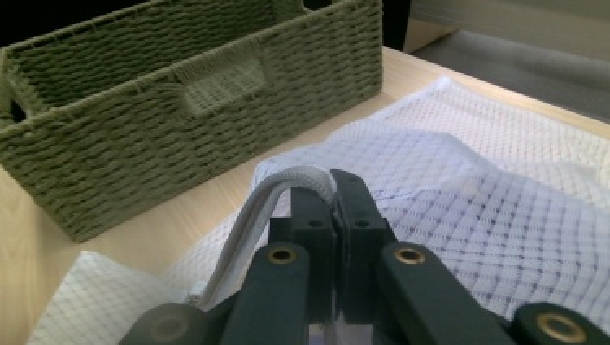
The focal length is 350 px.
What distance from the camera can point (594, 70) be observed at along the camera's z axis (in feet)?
4.323

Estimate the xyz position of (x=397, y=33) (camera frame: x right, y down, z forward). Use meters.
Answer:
(0.302, -0.455, 1.170)

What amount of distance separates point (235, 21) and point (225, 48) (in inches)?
10.75

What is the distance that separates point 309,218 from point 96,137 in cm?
27.2

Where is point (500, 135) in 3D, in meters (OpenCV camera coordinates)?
(0.190, -0.036, 0.350)

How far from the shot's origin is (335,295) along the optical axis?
0.084 meters

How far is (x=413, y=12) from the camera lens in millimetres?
1436

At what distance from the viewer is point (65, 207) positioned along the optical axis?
299 millimetres

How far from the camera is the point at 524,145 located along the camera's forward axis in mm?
334

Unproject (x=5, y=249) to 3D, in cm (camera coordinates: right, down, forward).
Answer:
(-28.9, 7.5, 32.8)

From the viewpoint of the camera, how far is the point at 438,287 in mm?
62

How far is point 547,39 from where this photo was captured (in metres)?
1.179

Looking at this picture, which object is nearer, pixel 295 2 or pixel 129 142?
pixel 129 142

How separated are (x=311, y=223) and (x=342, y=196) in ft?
0.048

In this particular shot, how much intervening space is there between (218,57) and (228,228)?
5.96 inches

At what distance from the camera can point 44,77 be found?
1.483ft

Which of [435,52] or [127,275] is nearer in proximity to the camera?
[127,275]

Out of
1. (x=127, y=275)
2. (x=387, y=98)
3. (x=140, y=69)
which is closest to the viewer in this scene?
(x=127, y=275)

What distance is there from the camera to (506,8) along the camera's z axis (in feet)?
3.971

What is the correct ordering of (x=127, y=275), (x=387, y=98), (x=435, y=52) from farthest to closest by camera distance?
(x=435, y=52), (x=387, y=98), (x=127, y=275)

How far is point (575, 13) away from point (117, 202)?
1.352 metres

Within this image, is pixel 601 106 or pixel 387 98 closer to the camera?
pixel 387 98

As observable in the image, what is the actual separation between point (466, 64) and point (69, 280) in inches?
64.52
